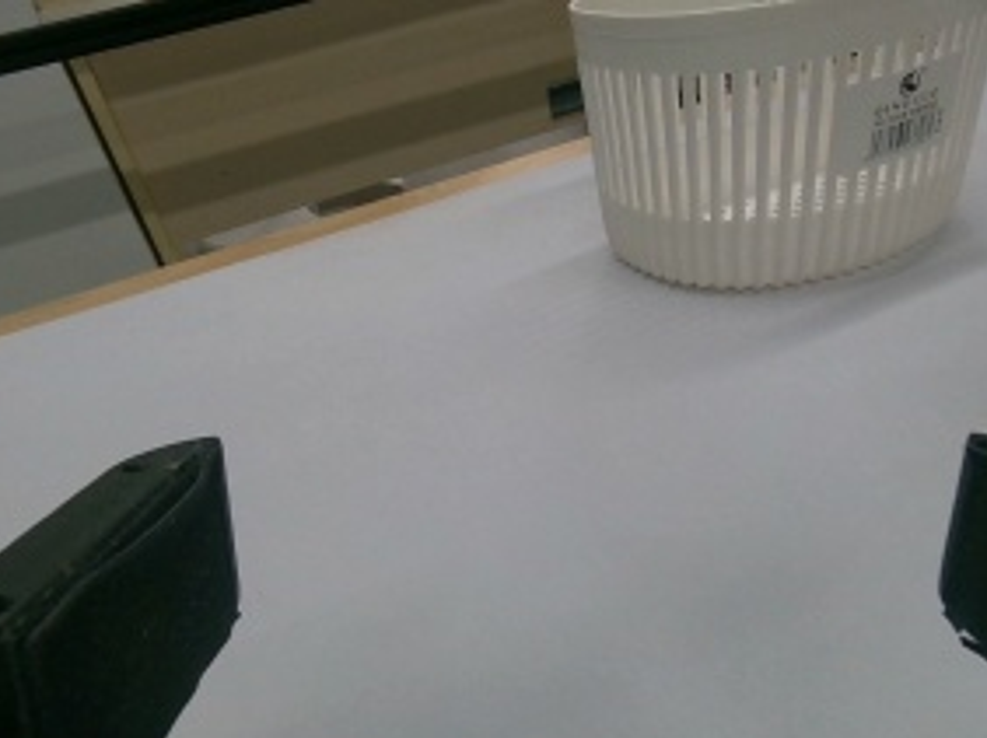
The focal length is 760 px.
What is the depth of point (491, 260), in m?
0.362
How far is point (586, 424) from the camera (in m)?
0.244
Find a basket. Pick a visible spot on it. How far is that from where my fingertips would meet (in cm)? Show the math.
Where the fingertips would meet: pixel (569, 470), depth ≈ 11.4 cm
Basket: pixel (785, 120), depth ≈ 24.8 cm
Ahead = object depth − fingertip depth = 24.8 − 11.4 = 13.4 cm
Right of the fingertips ≈ 8.3 cm
Down from the fingertips ≈ -10.6 cm
Distance = √(ahead² + right² + down²) = √(13.4² + 8.3² + (-10.6)²) = 19.0 cm
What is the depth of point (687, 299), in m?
0.298
